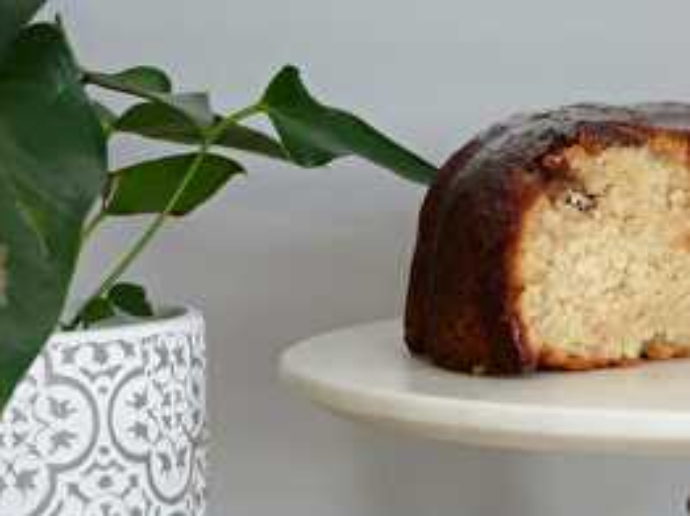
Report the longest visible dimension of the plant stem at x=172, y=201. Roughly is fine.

0.1 m

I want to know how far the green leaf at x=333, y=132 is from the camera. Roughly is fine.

1.2 m

